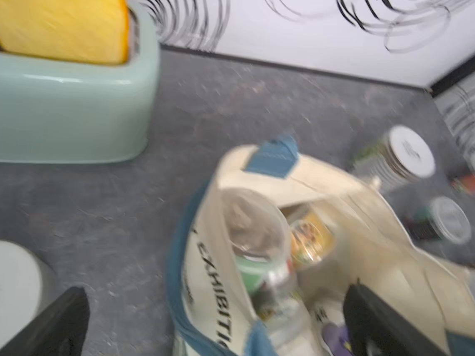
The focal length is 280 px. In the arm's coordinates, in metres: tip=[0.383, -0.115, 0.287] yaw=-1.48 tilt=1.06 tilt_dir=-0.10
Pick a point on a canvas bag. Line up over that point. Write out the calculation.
Canvas bag: at (223, 352)
Spot straight below the gripper: (138, 317)
Gap right in the picture ≈ 0.039 m
Gap up in the picture ≈ -0.022 m
Picture right, in the arm's axes = (cos(yaw), sin(yaw)) = (cos(-1.48), sin(-1.48)) = (0.091, -0.996)
Picture up, in the arm's axes = (-sin(yaw), cos(yaw)) = (0.996, 0.091)
Move = gap right × picture right + gap up × picture up = 0.039 × (0.091, -0.996) + (-0.022) × (0.996, 0.091) = (-0.018, -0.041) m
Target = tip + move = (0.383, -0.115) + (-0.018, -0.041) = (0.365, -0.156) m
Length of the move = √((-0.018)² + (-0.041)²) = 0.045 m
Lined up already (within 0.02 m)? 0.045 ≥ 0.02, so no
